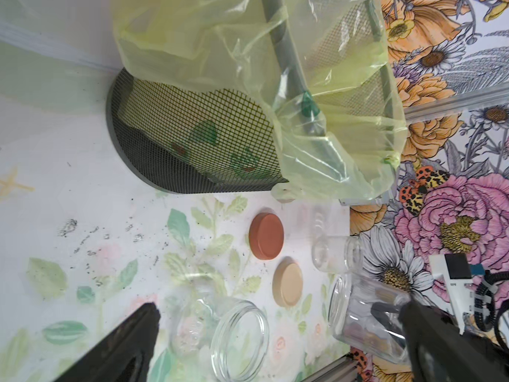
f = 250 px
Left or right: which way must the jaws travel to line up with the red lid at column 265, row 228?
Left.
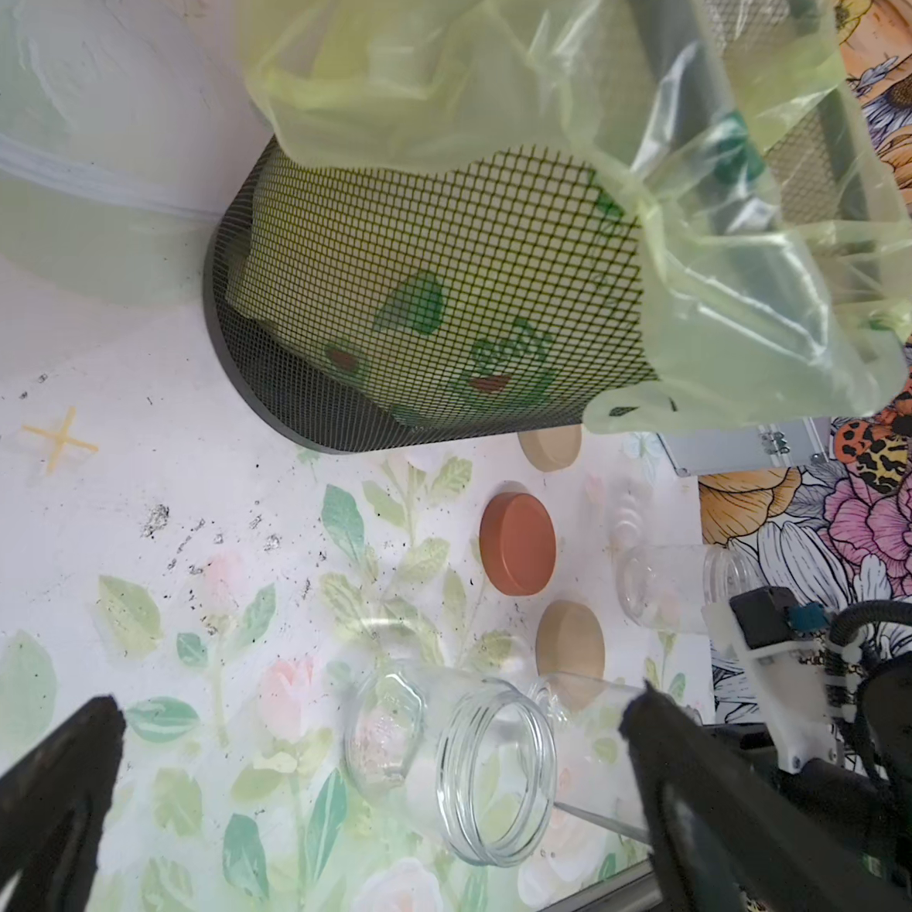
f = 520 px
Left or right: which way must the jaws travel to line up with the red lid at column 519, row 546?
Right.
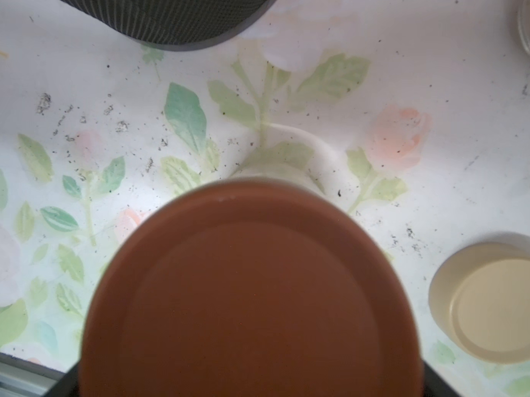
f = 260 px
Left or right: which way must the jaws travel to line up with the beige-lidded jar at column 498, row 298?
Right.
